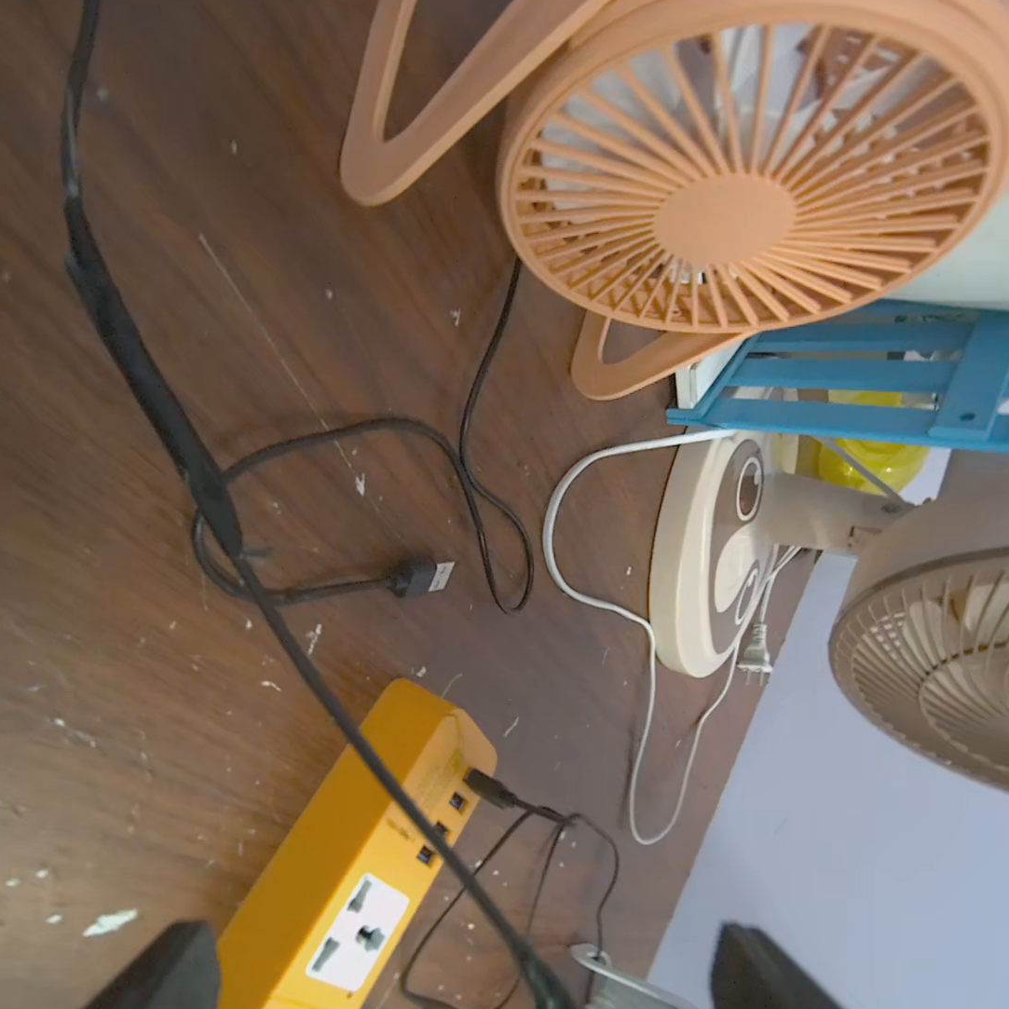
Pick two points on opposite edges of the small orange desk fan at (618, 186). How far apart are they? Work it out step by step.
Physical size ≈ 16.5 cm
Edges: (345, 186), (1008, 186)
Size in pixels = 1008 - 345 = 663 px
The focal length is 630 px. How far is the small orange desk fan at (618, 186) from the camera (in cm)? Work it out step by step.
Depth = focal length × physical size / size in pixels = 630 × 16.5 / 663 = 15.7 cm
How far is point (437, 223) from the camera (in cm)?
22.2
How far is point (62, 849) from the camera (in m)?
0.171
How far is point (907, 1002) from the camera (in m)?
0.581
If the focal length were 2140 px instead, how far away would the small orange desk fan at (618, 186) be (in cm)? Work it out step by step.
Depth = focal length × physical size / size in pixels = 2140 × 16.5 / 663 = 53.3 cm
